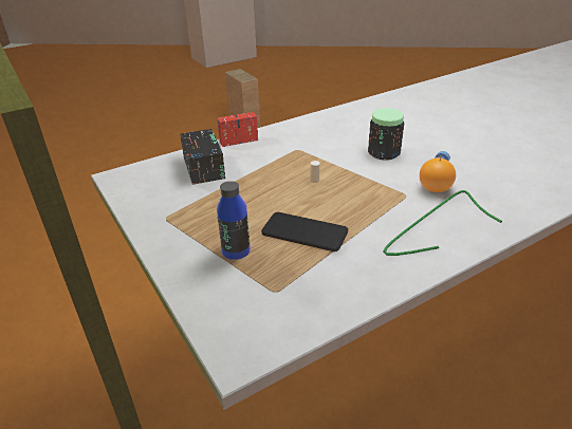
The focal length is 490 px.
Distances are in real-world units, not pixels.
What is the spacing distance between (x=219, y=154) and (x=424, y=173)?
1.373 feet

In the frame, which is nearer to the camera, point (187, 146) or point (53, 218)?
point (53, 218)

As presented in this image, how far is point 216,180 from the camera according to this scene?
41.55 inches

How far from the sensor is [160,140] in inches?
112.84

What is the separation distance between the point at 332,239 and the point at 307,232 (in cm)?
4.8

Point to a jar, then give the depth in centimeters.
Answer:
[386,133], 107.0 centimeters

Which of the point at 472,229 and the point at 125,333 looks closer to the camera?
the point at 472,229

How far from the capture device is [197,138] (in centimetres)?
108.1

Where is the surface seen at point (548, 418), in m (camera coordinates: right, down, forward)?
(0.732, 0.572, 1.374)

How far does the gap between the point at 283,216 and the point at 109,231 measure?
1438 mm

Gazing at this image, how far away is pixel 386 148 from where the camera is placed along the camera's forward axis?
1.090m

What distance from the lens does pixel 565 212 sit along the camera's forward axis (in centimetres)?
93.0

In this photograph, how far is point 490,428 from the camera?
135.4 cm

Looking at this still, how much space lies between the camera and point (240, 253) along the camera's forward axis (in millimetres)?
831

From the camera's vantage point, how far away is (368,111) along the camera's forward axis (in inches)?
52.65

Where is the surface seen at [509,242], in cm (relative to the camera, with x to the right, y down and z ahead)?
(39.0, 4.9, 86.2)

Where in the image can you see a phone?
(306, 231)

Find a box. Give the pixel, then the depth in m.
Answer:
[202, 156], 1.015 m

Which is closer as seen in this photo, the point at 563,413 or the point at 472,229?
the point at 472,229

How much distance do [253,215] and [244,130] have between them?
31.3 centimetres
